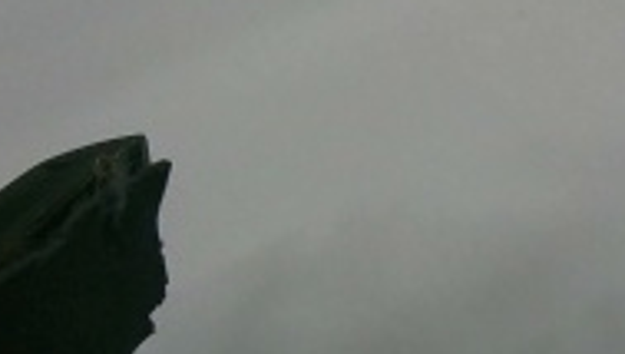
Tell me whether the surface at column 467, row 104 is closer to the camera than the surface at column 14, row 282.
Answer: No
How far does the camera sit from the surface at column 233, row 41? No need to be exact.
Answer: About 22 cm
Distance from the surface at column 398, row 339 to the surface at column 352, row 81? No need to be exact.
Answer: About 8 cm
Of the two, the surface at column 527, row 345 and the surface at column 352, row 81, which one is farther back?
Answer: The surface at column 352, row 81
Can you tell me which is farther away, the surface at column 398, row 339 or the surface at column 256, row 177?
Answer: The surface at column 256, row 177
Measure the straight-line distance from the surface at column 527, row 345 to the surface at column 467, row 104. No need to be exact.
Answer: About 7 cm
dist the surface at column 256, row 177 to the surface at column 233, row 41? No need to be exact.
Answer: About 5 cm
